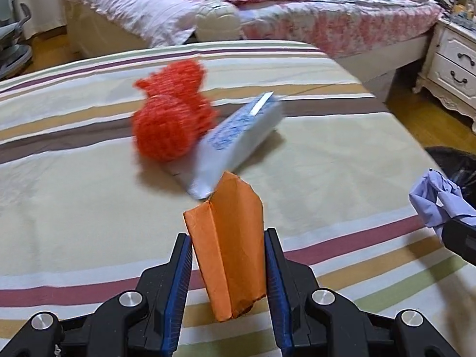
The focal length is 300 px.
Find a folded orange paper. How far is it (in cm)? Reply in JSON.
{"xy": [231, 245], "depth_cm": 10.6}
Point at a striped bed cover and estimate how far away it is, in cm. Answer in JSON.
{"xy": [3, 230], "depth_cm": 16.1}
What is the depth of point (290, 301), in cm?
7.7
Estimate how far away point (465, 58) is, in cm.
122.9
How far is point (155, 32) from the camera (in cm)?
57.1
